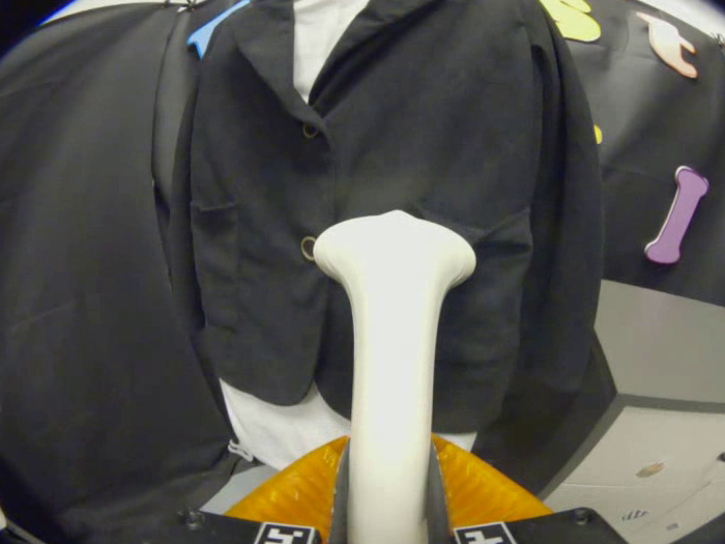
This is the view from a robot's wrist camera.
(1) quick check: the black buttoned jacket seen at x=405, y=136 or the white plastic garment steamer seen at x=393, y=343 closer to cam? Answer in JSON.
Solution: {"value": "white plastic garment steamer"}
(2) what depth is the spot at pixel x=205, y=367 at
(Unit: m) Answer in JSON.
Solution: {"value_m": 1.127}
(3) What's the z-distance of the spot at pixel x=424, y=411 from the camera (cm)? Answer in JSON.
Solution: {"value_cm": 11.7}
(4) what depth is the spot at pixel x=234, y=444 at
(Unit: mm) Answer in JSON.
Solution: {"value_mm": 1229}
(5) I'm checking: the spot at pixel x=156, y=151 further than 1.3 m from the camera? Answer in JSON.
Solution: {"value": false}
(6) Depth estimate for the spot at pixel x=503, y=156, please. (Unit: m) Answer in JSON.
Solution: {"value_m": 0.235}
